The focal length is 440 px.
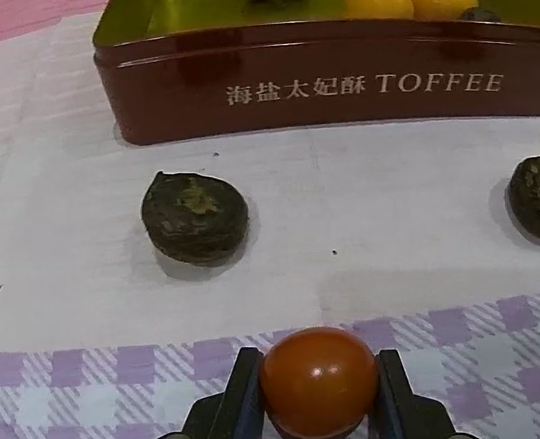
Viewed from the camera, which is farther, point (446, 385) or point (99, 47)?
point (99, 47)

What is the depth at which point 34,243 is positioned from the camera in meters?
0.160

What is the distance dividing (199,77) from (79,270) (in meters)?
0.085

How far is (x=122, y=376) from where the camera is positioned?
0.126 metres

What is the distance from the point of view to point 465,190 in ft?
0.528

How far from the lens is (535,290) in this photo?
0.437ft

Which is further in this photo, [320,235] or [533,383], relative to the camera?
[320,235]

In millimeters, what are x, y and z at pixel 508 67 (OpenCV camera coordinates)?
(102, -68, 164)

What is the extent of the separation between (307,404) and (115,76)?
0.447ft

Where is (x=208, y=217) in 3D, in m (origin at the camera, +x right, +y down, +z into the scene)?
(-0.019, -0.001, 0.137)

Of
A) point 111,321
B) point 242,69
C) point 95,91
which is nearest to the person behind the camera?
point 111,321

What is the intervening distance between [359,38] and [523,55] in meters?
0.075

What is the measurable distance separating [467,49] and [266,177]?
3.85 inches

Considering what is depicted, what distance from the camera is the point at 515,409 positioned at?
0.110 metres

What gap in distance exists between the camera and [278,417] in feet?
0.331

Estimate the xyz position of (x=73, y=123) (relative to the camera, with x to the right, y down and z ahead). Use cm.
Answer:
(-9.9, -4.8, 20.2)

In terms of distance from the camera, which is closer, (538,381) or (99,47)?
(538,381)

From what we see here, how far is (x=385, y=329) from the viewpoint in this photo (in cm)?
13.1

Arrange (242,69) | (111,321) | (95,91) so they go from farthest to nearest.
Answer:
1. (95,91)
2. (242,69)
3. (111,321)

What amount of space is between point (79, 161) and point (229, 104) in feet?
0.241

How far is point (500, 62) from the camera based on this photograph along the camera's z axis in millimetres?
161

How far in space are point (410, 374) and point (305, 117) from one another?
0.112 metres

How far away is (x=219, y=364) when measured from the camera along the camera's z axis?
0.420 ft
